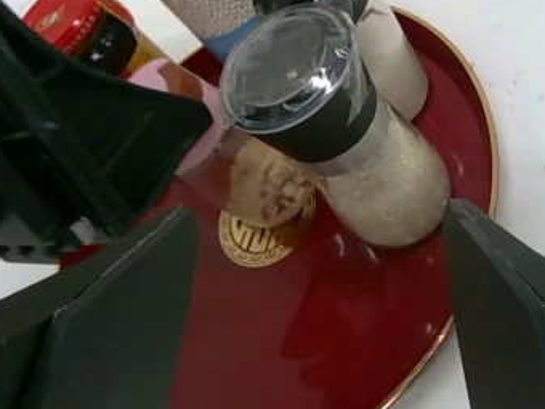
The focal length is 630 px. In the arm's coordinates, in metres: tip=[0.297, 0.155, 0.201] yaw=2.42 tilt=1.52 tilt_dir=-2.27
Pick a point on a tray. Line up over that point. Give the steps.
Tray: pixel (337, 355)
Going straight down, the gripper lands at: (518, 395)
Offset right in the image: about -0.087 m
Offset up in the image: about 0.030 m
Image right, in the arm's axes = (cos(yaw), sin(yaw)) = (cos(2.42), sin(2.42)) = (-0.751, 0.661)
Image up, in the arm's axes = (-sin(yaw), cos(yaw)) = (-0.661, -0.751)
Move = offset right * image right + offset up * image up = -0.087 * (-0.751, 0.661) + 0.030 * (-0.661, -0.751) = (0.046, -0.080) m
New position = tip + move = (0.297, 0.155) + (0.046, -0.080) = (0.343, 0.075) m
Distance to move = sqrt(0.046^2 + (-0.080)^2) = 0.092 m
Already lined up (within 0.02 m)? 0.092 >= 0.02, so no
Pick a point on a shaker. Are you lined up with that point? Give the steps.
Shaker: pixel (321, 122)
Going straight down, the gripper lands at: (518, 395)
Offset right in the image: about -0.029 m
Offset up in the image: about 0.077 m
Image right, in the arm's axes = (cos(yaw), sin(yaw)) = (cos(2.42), sin(2.42)) = (-0.751, 0.661)
Image up, in the arm's axes = (-sin(yaw), cos(yaw)) = (-0.661, -0.751)
Move = offset right * image right + offset up * image up = -0.029 * (-0.751, 0.661) + 0.077 * (-0.661, -0.751) = (-0.029, -0.077) m
New position = tip + move = (0.297, 0.155) + (-0.029, -0.077) = (0.268, 0.078) m
Distance to move = sqrt((-0.029)^2 + (-0.077)^2) = 0.082 m
Lined up (within 0.02 m)? 0.082 >= 0.02, so no
